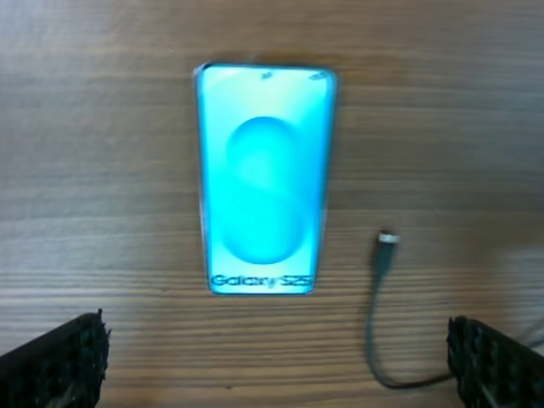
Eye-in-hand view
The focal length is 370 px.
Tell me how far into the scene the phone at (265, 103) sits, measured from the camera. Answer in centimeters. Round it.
It's 19 cm away.
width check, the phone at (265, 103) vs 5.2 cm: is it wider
yep
